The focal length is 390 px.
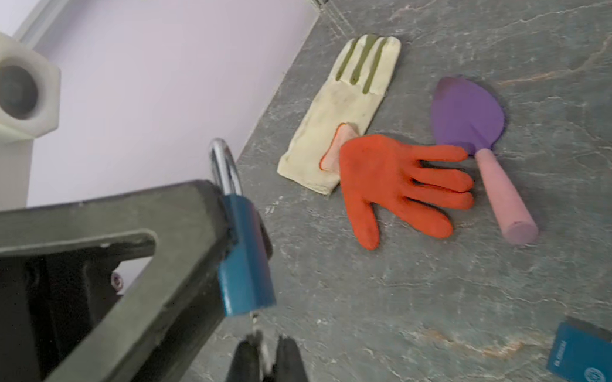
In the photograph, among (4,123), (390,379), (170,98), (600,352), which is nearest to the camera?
(4,123)

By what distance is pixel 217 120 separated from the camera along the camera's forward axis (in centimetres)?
74.3

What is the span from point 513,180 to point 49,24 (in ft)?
2.040

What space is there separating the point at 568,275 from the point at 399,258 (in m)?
0.146

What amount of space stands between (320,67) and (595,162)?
17.04 inches

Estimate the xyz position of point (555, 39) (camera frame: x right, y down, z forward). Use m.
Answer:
(0.268, -0.157, 0.447)

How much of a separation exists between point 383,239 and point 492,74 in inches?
8.66

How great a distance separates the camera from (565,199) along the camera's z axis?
37.8 centimetres

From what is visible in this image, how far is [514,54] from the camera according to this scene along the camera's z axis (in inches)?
18.49

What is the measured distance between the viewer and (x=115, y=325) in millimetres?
87

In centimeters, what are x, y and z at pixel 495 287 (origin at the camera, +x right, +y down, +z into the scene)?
(16.3, 7.6, 38.4)

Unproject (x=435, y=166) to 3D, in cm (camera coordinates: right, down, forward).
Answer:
(14.4, -2.9, 46.7)

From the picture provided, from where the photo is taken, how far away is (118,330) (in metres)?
0.087

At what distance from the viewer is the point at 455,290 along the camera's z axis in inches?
15.82

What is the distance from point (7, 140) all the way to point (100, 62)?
0.537 metres

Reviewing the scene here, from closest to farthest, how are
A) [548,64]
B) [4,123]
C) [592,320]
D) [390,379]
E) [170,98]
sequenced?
[4,123] < [592,320] < [390,379] < [548,64] < [170,98]

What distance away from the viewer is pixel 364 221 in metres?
0.479

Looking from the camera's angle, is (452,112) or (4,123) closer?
(4,123)

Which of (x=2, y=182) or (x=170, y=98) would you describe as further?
(x=170, y=98)

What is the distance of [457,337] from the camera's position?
38.5cm

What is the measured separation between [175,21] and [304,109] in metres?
0.274

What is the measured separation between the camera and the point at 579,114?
0.400m

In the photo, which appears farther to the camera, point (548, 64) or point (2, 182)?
point (548, 64)
